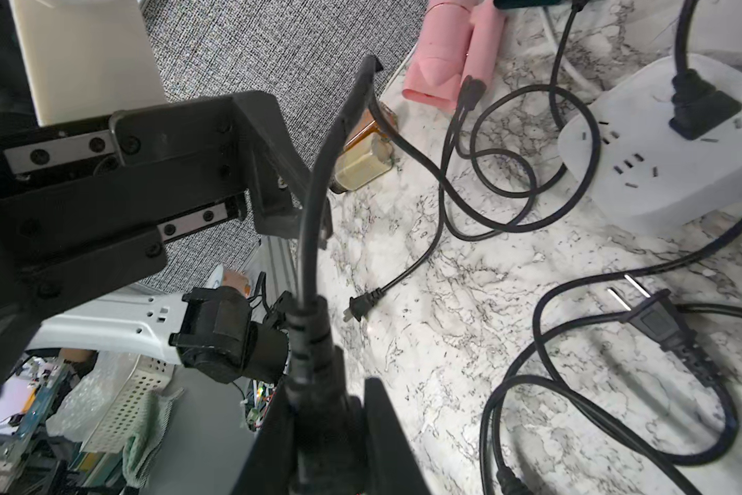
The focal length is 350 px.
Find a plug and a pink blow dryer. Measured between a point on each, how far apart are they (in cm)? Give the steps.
Plug: pixel (703, 105), depth ≈ 20.4 cm
Pink blow dryer: pixel (463, 27), depth ≈ 43.8 cm
Gap in the image plane ≈ 16.2 cm
Depth gap = 43.8 - 20.4 = 23.4 cm
Total distance = √(gap in the image plane² + depth gap²) = √(16.2² + 23.4²) = 28.5 cm
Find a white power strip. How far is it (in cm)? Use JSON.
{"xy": [665, 179], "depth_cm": 21.5}
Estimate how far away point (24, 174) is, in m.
0.125
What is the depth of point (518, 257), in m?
0.298
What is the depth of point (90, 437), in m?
0.767
